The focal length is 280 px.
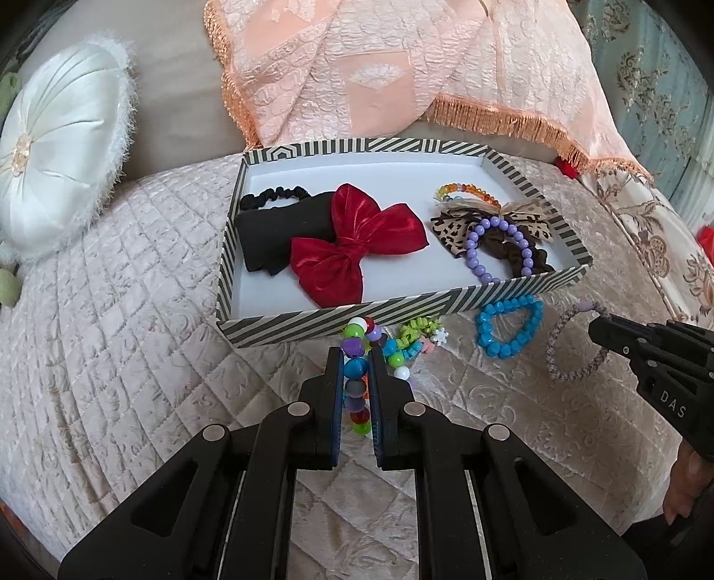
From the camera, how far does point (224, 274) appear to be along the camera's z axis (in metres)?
0.17

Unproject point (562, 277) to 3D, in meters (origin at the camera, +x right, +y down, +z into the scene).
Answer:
(0.186, -0.013, 0.193)

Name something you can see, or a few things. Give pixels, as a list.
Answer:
- multicolour bead bracelet (357, 370)

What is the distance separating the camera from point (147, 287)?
204mm

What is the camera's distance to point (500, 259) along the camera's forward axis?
0.758 feet

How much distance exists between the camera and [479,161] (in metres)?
0.33

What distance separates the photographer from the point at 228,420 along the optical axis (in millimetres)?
143

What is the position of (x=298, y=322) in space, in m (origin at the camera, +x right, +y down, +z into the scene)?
(-0.032, 0.018, 0.158)

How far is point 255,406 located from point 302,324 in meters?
0.06

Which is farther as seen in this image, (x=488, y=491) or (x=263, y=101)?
(x=263, y=101)

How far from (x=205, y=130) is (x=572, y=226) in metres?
0.58

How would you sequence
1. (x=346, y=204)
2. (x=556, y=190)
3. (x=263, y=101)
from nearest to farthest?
(x=346, y=204), (x=263, y=101), (x=556, y=190)

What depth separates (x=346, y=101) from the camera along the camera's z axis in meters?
0.32

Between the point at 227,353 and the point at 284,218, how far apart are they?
0.11m

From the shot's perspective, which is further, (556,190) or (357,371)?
(556,190)

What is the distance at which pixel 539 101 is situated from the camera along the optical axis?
305mm

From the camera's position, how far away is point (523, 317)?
0.20 metres

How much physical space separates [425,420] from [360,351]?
4.6 cm
